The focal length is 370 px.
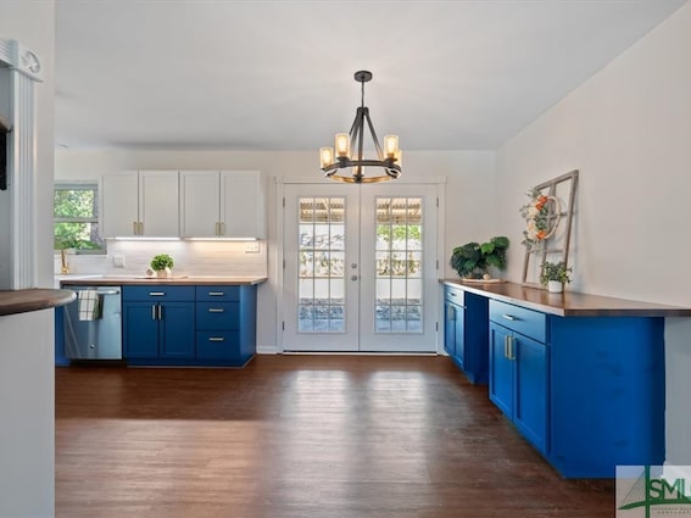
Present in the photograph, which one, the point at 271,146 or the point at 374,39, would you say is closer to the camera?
the point at 374,39

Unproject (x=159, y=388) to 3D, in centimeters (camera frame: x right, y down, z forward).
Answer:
(-167, 116, 337)

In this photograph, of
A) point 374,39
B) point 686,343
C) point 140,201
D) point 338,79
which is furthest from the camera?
point 140,201

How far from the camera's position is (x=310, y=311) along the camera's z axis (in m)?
4.50

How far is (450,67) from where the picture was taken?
2.51m

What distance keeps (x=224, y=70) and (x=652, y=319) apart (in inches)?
118

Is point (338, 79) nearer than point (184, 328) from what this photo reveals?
Yes

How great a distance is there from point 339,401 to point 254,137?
2821mm

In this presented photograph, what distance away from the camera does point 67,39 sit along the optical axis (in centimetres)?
225

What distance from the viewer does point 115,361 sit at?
4.03 metres

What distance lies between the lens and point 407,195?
14.6 ft

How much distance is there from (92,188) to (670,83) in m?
5.51

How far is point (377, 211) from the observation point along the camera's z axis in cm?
446

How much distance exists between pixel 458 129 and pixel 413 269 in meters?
1.65

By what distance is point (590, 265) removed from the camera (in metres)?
2.60

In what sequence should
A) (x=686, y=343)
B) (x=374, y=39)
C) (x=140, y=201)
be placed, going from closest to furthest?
1. (x=686, y=343)
2. (x=374, y=39)
3. (x=140, y=201)

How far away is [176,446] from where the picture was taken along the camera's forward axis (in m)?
2.32

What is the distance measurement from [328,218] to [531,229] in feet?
7.43

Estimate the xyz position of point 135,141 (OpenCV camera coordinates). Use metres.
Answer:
(-2.36, -1.32, 4.23)

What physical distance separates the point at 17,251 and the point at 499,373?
2775 mm

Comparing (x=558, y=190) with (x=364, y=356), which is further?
(x=364, y=356)

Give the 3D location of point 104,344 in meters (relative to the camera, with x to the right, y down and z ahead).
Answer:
(-2.51, 0.89, 3.91)

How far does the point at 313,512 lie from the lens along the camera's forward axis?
67.8 inches
